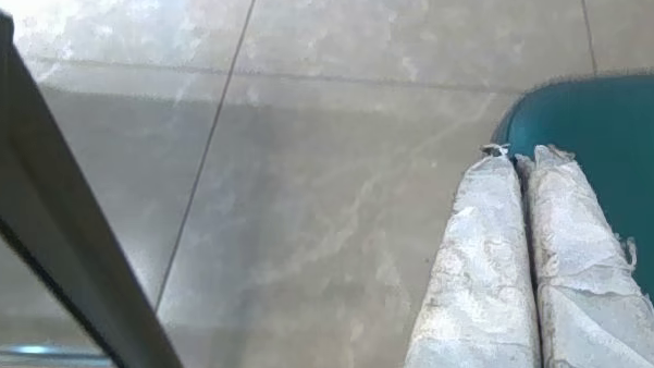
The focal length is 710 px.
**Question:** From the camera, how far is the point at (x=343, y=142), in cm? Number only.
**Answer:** 111.3

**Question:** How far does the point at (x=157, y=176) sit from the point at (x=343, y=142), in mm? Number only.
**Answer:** 273

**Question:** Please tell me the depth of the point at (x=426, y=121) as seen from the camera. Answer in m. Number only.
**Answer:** 1.137

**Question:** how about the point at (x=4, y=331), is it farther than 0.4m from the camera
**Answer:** Yes.

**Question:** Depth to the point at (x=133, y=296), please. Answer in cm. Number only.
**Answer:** 54.7

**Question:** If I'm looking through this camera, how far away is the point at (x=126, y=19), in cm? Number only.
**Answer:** 131.0

